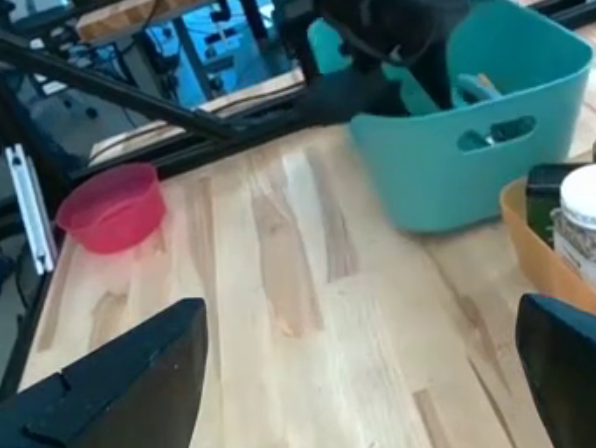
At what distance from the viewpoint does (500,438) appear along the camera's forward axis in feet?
1.082

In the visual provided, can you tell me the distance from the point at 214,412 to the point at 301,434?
0.241ft

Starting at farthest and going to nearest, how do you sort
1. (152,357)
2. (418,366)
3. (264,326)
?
1. (264,326)
2. (418,366)
3. (152,357)

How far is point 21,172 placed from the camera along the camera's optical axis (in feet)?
2.162

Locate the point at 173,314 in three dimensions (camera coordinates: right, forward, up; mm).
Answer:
(-21, 97, -15)

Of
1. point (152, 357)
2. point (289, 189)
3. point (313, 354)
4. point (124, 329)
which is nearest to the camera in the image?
point (152, 357)

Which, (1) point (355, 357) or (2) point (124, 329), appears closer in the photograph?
(1) point (355, 357)

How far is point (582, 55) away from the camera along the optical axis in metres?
0.412

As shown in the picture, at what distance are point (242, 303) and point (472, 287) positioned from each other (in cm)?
19.5

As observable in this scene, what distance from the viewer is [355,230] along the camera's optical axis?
1.718 feet

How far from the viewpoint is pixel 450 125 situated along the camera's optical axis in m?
0.394

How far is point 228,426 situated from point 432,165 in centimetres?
23.7

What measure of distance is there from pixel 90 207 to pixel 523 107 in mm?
491

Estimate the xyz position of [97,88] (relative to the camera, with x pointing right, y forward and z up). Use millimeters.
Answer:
(-225, 651, 152)

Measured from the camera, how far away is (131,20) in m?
1.593

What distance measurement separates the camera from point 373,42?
0.419 m

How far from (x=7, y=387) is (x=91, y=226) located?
0.576ft

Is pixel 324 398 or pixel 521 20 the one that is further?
pixel 521 20

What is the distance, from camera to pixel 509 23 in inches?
21.62

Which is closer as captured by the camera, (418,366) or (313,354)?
(418,366)

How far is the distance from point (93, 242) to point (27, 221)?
0.096 metres

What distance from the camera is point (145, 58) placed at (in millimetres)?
1695

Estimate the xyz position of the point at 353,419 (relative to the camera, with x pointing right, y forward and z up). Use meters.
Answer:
(0.037, 0.372, -0.128)
